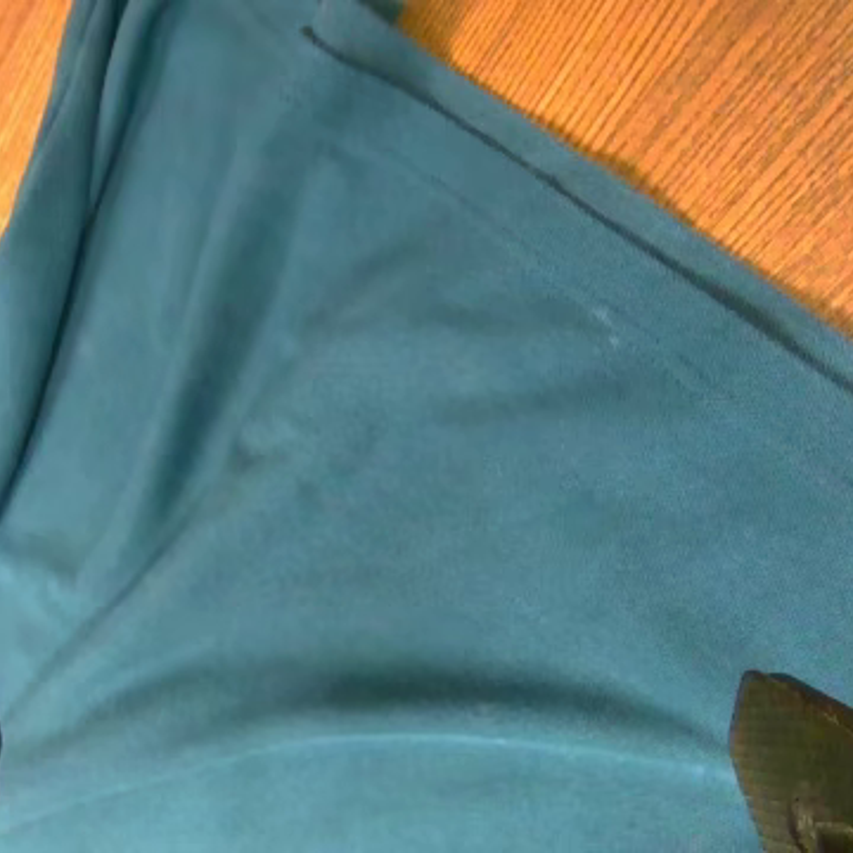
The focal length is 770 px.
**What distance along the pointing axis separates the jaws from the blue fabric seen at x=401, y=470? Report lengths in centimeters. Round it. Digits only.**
15

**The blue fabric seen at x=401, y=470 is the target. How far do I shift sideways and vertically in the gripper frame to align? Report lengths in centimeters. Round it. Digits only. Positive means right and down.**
(1, 5)

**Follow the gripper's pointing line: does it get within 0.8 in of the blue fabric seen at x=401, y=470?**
No.

